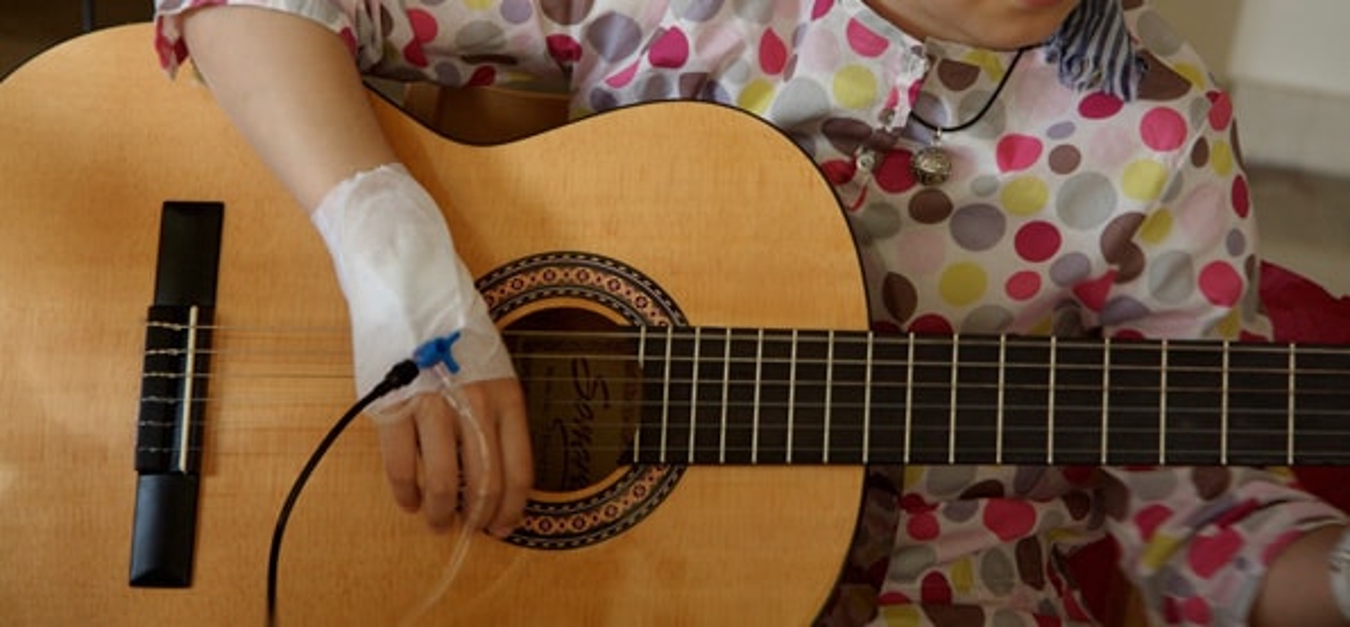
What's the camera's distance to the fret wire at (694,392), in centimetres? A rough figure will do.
It's about 93 cm away.

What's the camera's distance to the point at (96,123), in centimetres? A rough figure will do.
It's about 94 cm away.

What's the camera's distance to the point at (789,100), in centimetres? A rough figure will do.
It's about 98 cm away.

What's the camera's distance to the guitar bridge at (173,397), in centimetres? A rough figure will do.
It's about 92 cm away.

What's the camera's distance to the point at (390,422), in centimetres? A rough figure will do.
It's about 90 cm away.

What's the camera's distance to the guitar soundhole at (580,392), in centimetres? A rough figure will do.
It's about 94 cm away.

